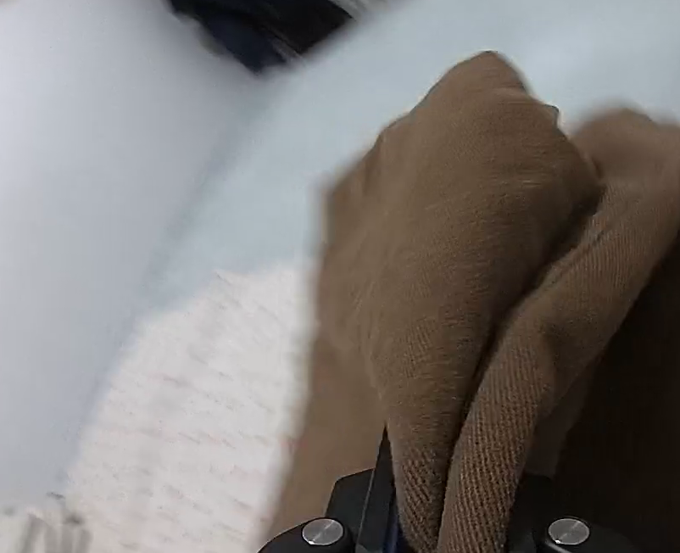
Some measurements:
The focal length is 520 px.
Q1. Am I right that the spot at pixel [138, 9] is closer to the camera than the brown garment @ [487, 294], or not? Reply YES or NO. It may not be in the frame, in which case answer 'N/A'.
A1. NO.

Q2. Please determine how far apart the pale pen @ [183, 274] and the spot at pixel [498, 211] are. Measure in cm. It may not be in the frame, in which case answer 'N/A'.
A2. N/A

Q3. How far into the scene is the spot at pixel [268, 47], counting from the camera (cm)?
A3. 218.0 centimeters.

Q4. At what distance from the camera does the spot at pixel [566, 80] appear (cm)?
A4. 46.2 centimeters.

